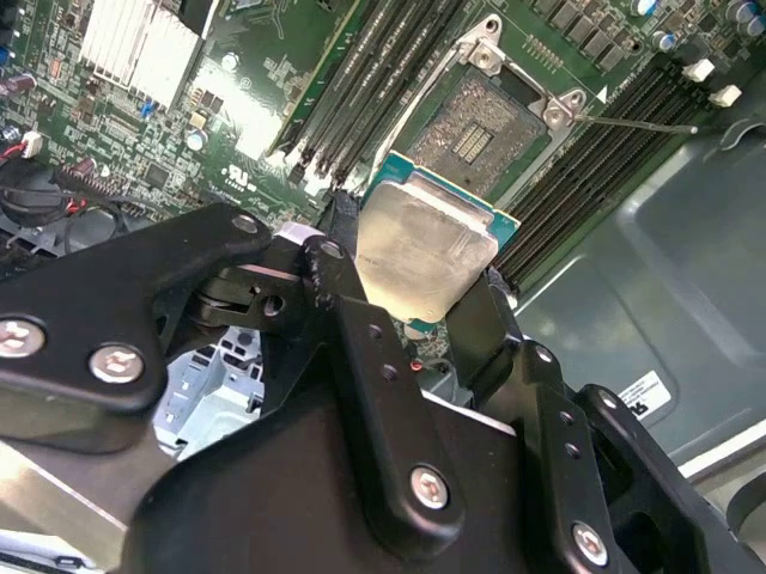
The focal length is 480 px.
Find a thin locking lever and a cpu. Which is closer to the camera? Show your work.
Thin locking lever: pixel (634, 123), depth ≈ 23.5 cm
Cpu: pixel (425, 245), depth ≈ 14.2 cm
Comparison: 14.2 < 23.5
Closer: cpu
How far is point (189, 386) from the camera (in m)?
0.29
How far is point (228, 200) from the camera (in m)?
0.27
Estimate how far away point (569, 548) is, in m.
0.06
